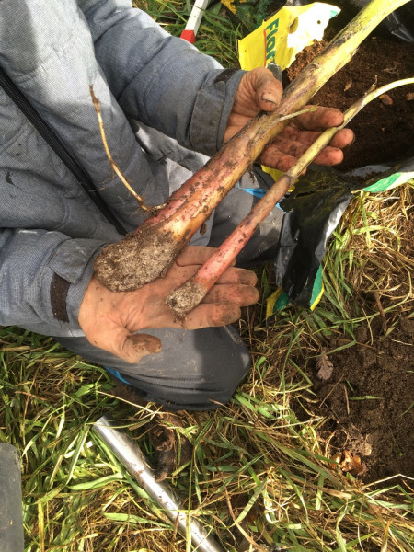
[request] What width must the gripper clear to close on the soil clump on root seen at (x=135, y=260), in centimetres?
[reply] 4.9 centimetres, roughly.
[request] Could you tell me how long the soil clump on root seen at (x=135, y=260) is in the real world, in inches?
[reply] Around 3.3 inches, longest side.
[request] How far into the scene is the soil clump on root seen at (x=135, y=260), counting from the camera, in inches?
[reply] Estimated at 22.0 inches.
